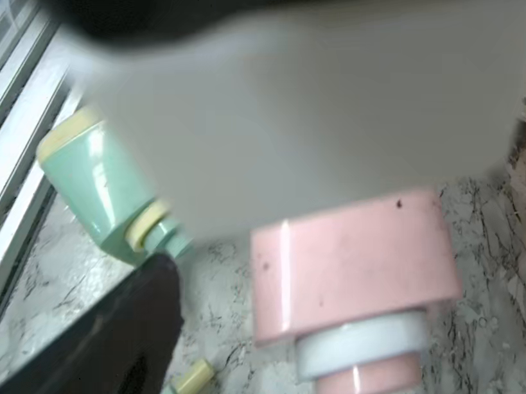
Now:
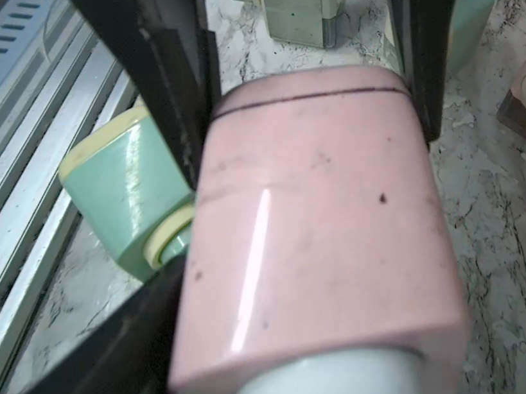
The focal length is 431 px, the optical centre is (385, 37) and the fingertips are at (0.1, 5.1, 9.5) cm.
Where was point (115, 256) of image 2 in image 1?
[96, 238]
